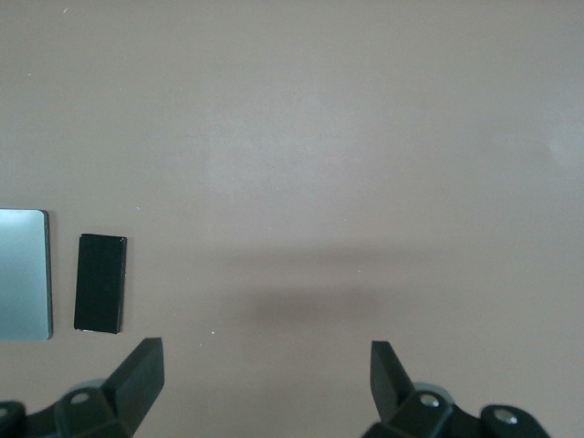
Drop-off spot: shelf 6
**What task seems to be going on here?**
A gripper is held over a tabletop, perhaps to pick something up, but the exact task isn't clear.

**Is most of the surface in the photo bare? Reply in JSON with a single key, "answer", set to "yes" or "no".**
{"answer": "yes"}

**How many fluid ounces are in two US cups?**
Two US cups hold 16 US fluid ounces.

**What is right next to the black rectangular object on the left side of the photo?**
A flat, silvery-blue object

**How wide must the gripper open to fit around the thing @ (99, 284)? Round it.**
Around 8 cm

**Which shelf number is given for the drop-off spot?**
The drop-off spot is shelf number 6.

